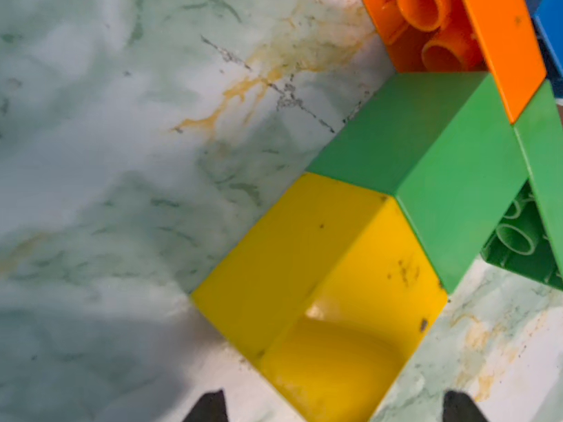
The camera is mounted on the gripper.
Q: Which one is deeper in the image, pixel 187,361 or the yellow end brick @ 323,283?
A: pixel 187,361
Q: How far does pixel 216,319 lie from the point of view of this shot (mm)?
A: 98
Q: Depth of pixel 235,213 from the viewer (mm)?
A: 109
